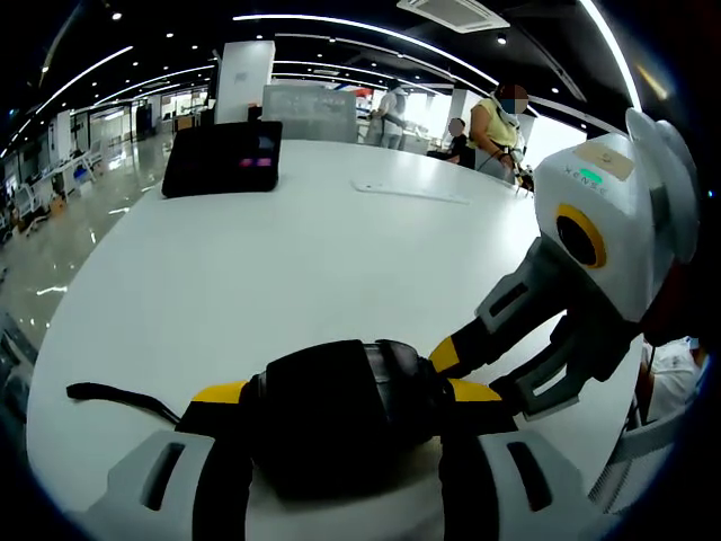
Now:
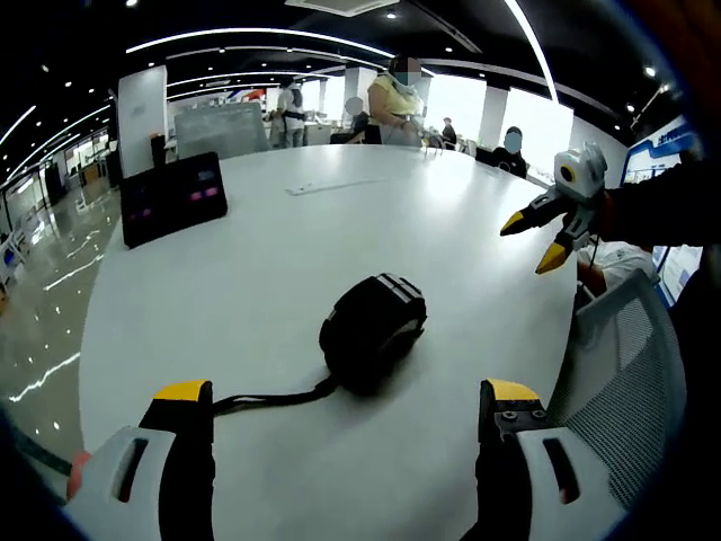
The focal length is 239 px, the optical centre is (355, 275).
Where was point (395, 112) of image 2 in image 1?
[495, 140]
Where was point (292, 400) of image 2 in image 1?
hidden
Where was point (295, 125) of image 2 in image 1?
[393, 130]
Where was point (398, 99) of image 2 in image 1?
[500, 127]
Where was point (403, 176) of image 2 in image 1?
[486, 206]
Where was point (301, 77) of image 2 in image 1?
[409, 86]
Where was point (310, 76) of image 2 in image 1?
[418, 87]
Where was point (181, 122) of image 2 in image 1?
[271, 92]
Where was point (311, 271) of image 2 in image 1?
[325, 279]
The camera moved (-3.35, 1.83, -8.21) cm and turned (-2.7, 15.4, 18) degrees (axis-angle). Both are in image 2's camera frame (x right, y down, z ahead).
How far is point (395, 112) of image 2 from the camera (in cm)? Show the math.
Same point in image 1: (495, 140)
Lens distortion: too large to triangulate
Depth by eye ≈ 136.0 cm
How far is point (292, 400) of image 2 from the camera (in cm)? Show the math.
Same point in image 1: hidden, so can't triangulate
Depth by eye ≈ 17.0 cm
